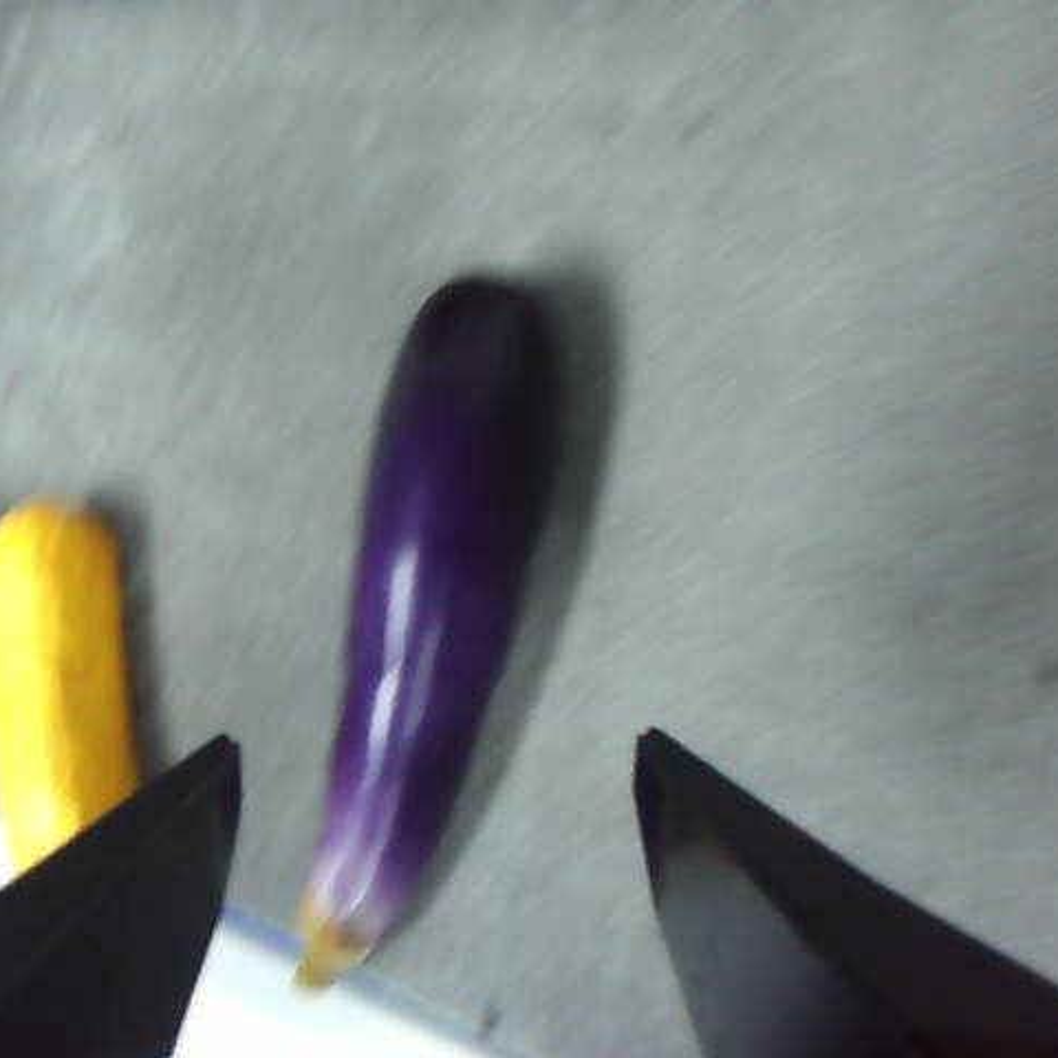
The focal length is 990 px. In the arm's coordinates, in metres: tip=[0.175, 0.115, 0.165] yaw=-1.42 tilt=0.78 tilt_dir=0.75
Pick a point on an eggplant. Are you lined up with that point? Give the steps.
Eggplant: pixel (466, 446)
Going straight down, the gripper lands at: (721, 772)
Error right in the picture ≈ -0.048 m
Error up in the picture ≈ 0.079 m
Picture right, in the arm's axes = (cos(yaw), sin(yaw)) = (cos(-1.42), sin(-1.42)) = (0.150, -0.989)
Picture up, in the arm's axes = (-sin(yaw), cos(yaw)) = (0.989, 0.150)
Move = error right × picture right + error up × picture up = -0.048 × (0.150, -0.989) + 0.079 × (0.989, 0.150) = (0.071, 0.059) m
Goal = tip + move = (0.175, 0.115) + (0.071, 0.059) = (0.246, 0.174) m
Distance to move = √(0.071² + 0.059²) = 0.092 m
Lined up (within 0.02 m)? 0.092 ≥ 0.02, so no
